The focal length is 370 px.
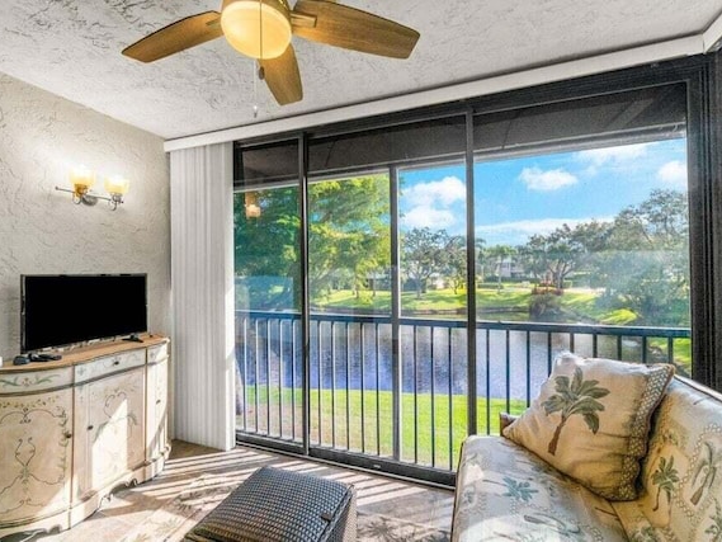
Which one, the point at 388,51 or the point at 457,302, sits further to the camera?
the point at 457,302

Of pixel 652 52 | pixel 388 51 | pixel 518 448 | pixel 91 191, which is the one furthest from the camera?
pixel 91 191

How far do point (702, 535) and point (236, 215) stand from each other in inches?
120

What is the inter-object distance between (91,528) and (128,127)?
2669 mm

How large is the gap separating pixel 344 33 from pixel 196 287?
2348mm

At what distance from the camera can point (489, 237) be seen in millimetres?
2408

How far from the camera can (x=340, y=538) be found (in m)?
1.43

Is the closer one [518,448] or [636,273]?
[518,448]

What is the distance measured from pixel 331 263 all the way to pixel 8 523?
7.47 ft

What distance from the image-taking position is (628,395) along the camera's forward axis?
145cm

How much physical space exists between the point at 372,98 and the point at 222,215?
145 centimetres

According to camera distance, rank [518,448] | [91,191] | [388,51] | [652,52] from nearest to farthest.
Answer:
[388,51], [518,448], [652,52], [91,191]

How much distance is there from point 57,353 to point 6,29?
1.71m

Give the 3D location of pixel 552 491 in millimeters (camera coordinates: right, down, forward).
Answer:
(692, 800, 1352)

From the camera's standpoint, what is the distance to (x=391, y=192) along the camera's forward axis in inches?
102

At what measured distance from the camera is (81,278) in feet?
7.38

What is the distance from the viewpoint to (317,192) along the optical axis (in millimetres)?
2792

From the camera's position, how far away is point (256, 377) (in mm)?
3117

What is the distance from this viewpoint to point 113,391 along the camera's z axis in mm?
2215

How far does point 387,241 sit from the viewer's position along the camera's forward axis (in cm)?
261

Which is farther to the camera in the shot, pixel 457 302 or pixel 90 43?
pixel 457 302

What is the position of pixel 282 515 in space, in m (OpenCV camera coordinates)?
(-0.29, 0.90, 1.34)

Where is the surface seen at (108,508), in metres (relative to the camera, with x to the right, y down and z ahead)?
(-1.51, 1.42, 2.13)
